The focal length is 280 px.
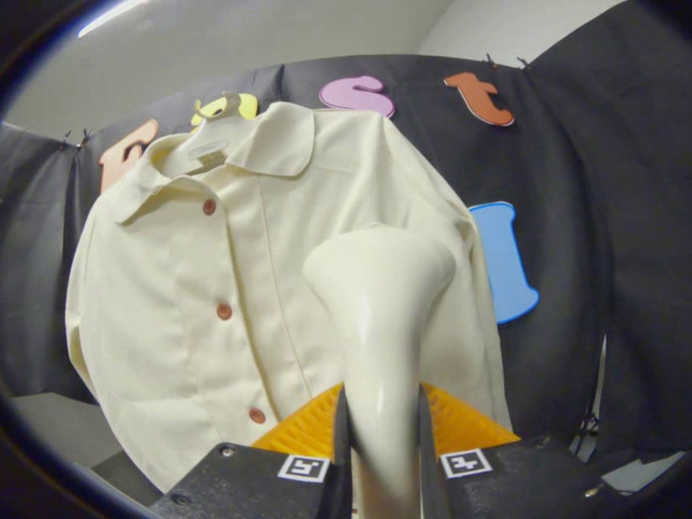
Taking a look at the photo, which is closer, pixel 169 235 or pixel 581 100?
pixel 169 235

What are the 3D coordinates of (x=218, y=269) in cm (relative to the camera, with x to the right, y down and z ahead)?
(-9.7, 0.8, 19.9)

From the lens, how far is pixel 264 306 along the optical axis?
19.5 centimetres

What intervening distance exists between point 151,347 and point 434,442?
222 millimetres

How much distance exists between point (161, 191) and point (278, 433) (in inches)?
9.80

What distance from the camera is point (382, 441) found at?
0.320 ft

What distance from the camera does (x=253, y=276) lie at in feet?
0.660

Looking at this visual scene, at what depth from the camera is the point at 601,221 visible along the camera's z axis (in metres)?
0.536

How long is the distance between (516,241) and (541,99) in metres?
0.629

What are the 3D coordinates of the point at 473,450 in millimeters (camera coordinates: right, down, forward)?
(36, 68, 60)

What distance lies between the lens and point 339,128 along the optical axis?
0.257 m

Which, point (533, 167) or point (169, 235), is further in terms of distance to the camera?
point (533, 167)

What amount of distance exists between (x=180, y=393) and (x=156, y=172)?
22.7 cm

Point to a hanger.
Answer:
[212, 146]

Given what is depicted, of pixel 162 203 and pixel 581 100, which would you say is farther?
pixel 581 100

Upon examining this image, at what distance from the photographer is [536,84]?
639 mm

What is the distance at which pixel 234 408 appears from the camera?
0.554 ft

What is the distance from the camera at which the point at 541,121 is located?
23.23 inches
